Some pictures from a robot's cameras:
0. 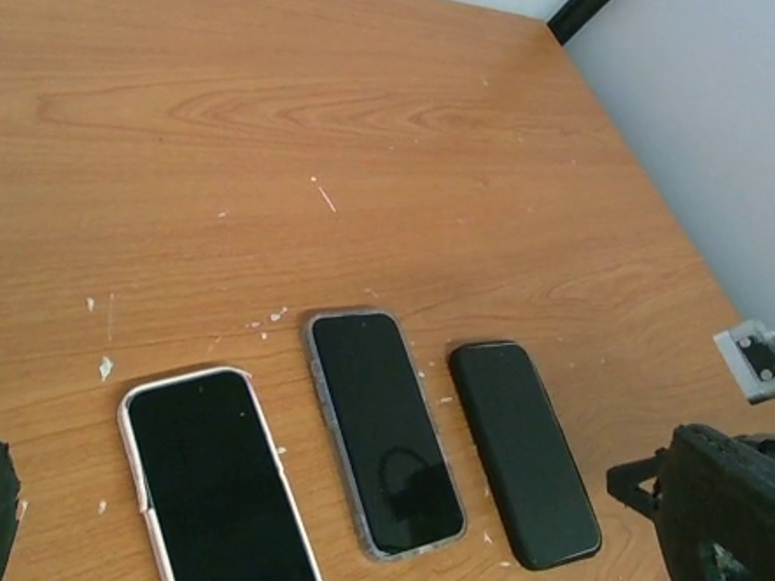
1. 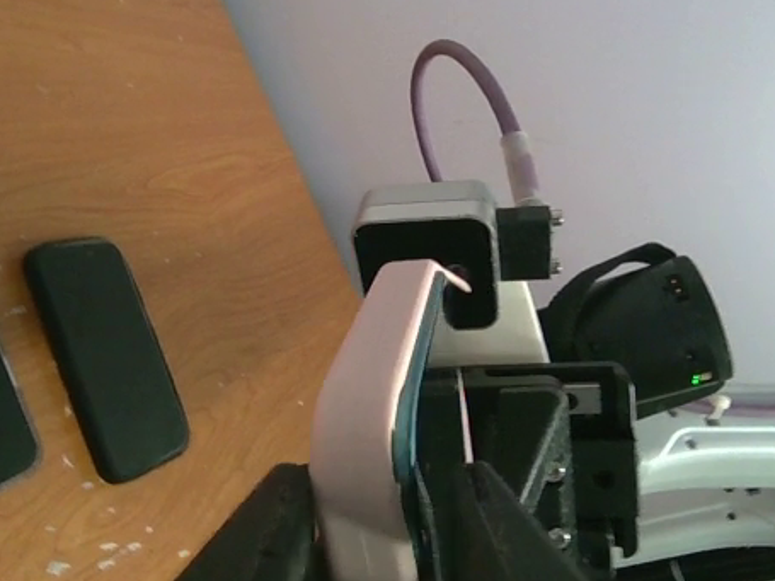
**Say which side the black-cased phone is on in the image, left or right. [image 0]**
Right

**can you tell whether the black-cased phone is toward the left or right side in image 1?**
Left

